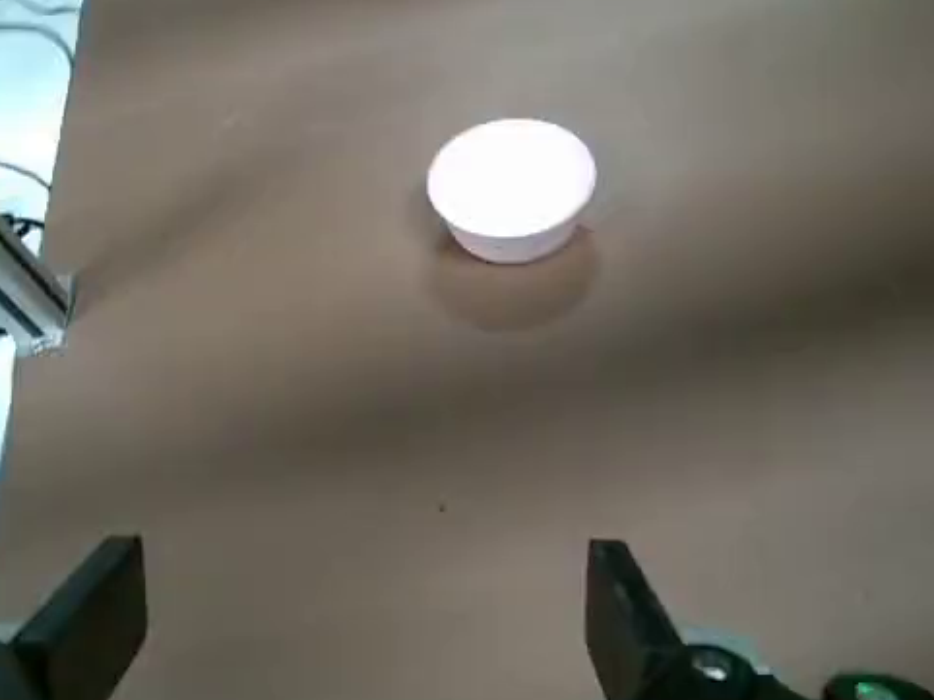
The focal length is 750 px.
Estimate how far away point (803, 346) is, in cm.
47.6
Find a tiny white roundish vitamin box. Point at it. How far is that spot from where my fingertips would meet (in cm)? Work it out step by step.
Where the fingertips would meet: at (372, 549), depth: about 15.6 cm
Tiny white roundish vitamin box: at (510, 183), depth: about 54.8 cm
Ahead = object depth - fingertip depth = 54.8 - 15.6 = 39.2 cm
Right of the fingertips: about 8.0 cm
Down from the fingertips: about -13.9 cm
Straight-line distance = sqrt(ahead^2 + right^2 + down^2) = sqrt(39.2^2 + 8.0^2 + (-13.9)^2) = 42.4 cm
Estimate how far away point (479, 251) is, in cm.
55.4
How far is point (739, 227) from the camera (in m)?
0.540
